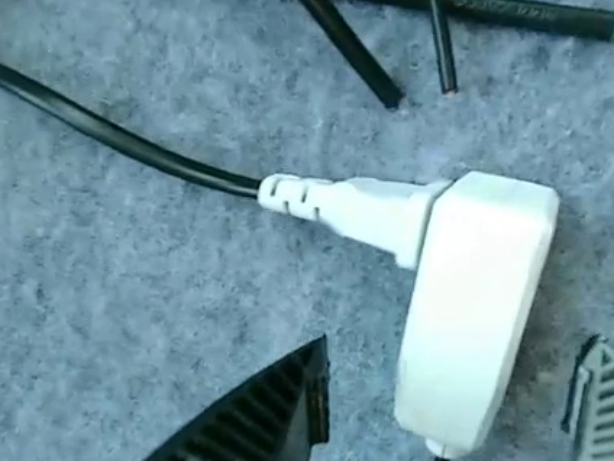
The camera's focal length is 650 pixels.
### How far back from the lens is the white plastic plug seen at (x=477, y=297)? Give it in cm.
Approximately 11.8 centimetres.

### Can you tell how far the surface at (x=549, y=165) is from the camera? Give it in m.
Approximately 0.133 metres.

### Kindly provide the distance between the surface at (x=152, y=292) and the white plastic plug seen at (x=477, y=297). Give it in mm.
Approximately 88 millimetres.

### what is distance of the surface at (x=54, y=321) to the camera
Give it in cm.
Approximately 18.3 centimetres.

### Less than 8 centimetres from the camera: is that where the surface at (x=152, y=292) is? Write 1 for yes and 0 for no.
0

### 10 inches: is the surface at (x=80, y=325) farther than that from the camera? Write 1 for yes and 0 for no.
0

